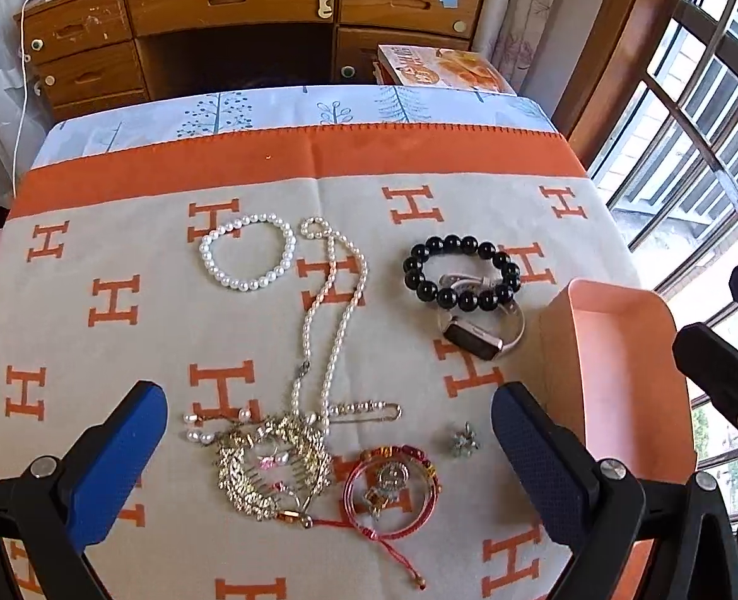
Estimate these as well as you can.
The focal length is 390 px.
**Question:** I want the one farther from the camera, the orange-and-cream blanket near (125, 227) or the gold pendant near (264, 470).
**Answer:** Of the orange-and-cream blanket near (125, 227) and the gold pendant near (264, 470), the camera is farther from the orange-and-cream blanket.

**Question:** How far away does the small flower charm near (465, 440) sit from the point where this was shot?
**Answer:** From the lens, the small flower charm near (465, 440) is about 0.244 metres away.

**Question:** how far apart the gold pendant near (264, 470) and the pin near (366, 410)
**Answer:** The pin near (366, 410) lies at a distance from the gold pendant near (264, 470) of about 0.076 metres.

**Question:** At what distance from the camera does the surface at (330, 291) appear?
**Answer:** Along the camera's viewing axis, the surface at (330, 291) is 0.286 metres out.

